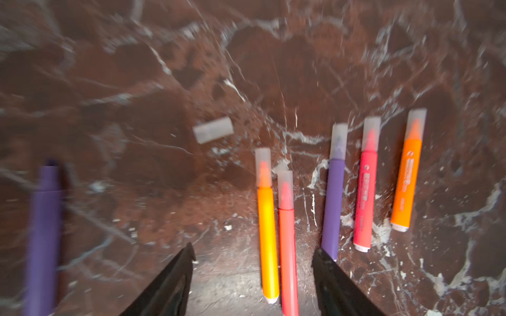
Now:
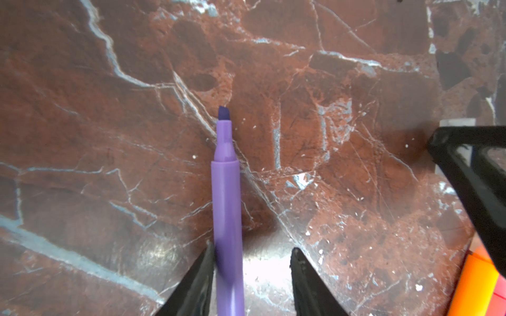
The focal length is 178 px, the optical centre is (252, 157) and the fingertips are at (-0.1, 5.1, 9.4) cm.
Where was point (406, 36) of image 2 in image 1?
[143, 71]
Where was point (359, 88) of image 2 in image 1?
[122, 115]
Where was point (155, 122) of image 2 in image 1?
out of view
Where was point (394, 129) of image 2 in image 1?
[158, 128]
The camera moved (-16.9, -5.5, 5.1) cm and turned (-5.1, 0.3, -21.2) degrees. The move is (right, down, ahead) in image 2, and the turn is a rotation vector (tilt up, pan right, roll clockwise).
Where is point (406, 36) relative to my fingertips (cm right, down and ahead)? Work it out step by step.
In image 1: (143, 71)
Lens distortion: small
Corrected for the turn = (143, 71) rotated by (5.1, -0.3, 21.2) degrees = (179, 14)
Shift in x = 179 - 406 = -227 px
Pixels from centre = 179 - 252 = -73 px
Depth = (focal length * move right - pixels from centre * move ahead) / shift = (178 * (-16.9) - (-73) * 5.1) / (-227) = (-3008.2 - (-372.3)) / (-227) = -2635.9 / (-227) = 11.6 cm
Right of the camera ≈ 10.1 cm
Down from the camera ≈ -7.4 cm
Offset = (right, down, depth) - fingertips = (10.1, -7.4, 11.6) - (-0.1, 5.1, 9.4) = (10.2, -12.5, 2.2) cm
Between the fingers? no
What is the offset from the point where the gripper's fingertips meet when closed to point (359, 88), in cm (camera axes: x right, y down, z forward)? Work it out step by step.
In image 1: (122, 115)
Lens distortion: small
Corrected for the turn = (122, 115) rotated by (5.1, -0.3, 21.2) degrees = (144, 51)
Shift in x = 144 - 359 = -215 px
Pixels from centre = 144 - 252 = -108 px
Depth = (focal length * move right - pixels from centre * move ahead) / shift = (178 * (-16.9) - (-108) * 5.1) / (-215) = (-3008.2 - (-550.8)) / (-215) = -2457.4 / (-215) = 11.4 cm
Right of the camera ≈ 6.9 cm
Down from the camera ≈ -4.1 cm
Offset = (right, down, depth) - fingertips = (6.9, -4.1, 11.4) - (-0.1, 5.1, 9.4) = (7.0, -9.2, 2.0) cm
Between the fingers? no
